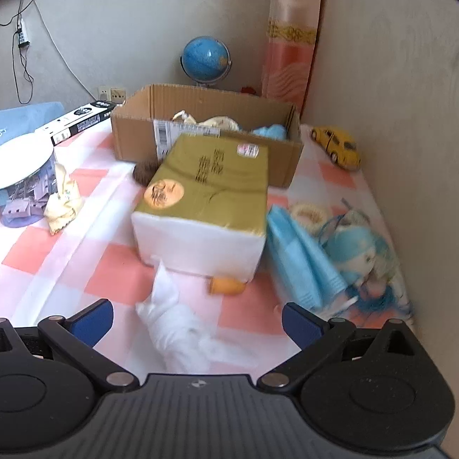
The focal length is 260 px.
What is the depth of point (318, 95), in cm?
61.6
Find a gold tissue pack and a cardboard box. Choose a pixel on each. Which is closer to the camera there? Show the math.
Gold tissue pack: pixel (208, 198), depth ~ 19.1 cm
Cardboard box: pixel (137, 131), depth ~ 28.6 cm
Compare the depths: 19.1 < 28.6
Answer: gold tissue pack
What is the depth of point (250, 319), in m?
0.194
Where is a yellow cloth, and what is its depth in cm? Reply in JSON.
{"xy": [63, 198], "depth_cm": 24.6}
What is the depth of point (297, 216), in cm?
26.0
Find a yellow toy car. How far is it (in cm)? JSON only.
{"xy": [337, 147], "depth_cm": 35.5}
